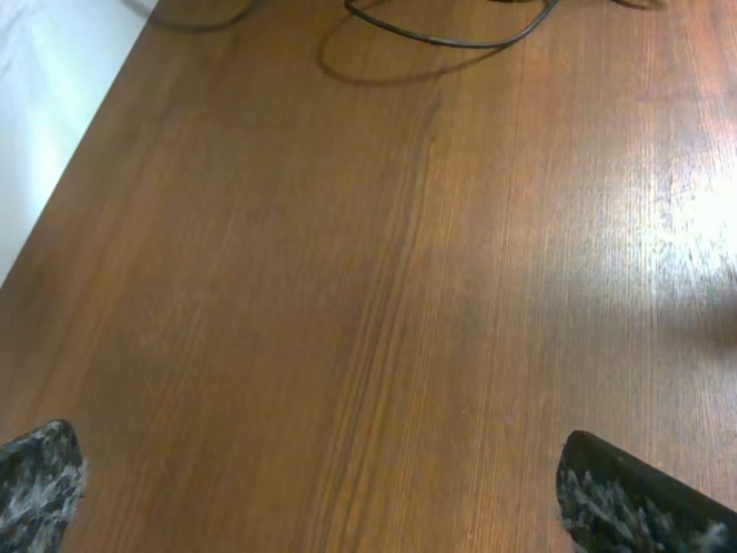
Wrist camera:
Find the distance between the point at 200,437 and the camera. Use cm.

38.3 cm

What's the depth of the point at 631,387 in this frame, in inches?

13.9 in

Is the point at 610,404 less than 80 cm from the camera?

yes

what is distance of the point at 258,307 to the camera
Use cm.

42.7 cm

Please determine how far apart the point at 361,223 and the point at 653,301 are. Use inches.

9.2 in

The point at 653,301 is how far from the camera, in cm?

37.8 cm

